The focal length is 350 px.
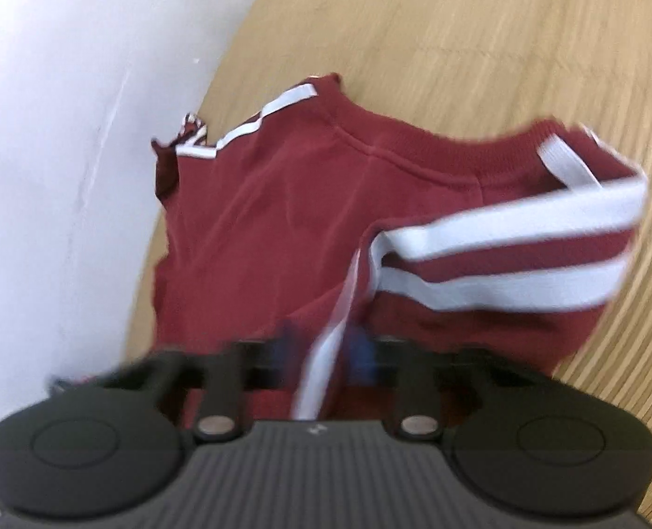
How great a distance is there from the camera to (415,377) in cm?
7.9

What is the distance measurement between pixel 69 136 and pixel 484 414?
649mm

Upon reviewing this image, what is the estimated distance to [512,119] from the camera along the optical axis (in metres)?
0.165

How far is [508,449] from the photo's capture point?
5.0cm

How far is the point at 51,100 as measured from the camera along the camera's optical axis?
1.296ft

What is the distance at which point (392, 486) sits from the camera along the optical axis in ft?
0.147

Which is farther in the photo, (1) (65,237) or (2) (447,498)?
(1) (65,237)

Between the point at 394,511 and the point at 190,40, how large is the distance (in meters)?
0.664

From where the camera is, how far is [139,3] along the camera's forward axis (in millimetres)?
404

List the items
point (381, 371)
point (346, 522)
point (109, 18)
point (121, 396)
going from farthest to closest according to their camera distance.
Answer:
point (109, 18) > point (381, 371) > point (121, 396) > point (346, 522)

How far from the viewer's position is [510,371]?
0.257 feet

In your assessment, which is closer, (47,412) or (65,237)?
(47,412)

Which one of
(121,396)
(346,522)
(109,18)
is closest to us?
(346,522)

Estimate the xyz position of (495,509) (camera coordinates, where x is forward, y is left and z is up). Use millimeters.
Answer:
(38, -26, -36)

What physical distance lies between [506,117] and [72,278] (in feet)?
2.294

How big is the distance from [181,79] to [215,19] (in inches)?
5.07

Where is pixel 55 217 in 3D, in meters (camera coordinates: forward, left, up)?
(0.476, 0.480, 0.089)

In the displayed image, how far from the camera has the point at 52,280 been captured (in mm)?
510

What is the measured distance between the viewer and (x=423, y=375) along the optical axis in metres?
0.081

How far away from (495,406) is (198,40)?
0.656 meters

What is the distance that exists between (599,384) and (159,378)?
16.5 cm

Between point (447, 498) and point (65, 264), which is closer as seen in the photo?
point (447, 498)

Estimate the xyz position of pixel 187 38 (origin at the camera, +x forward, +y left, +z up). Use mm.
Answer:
(478, 240, 399)
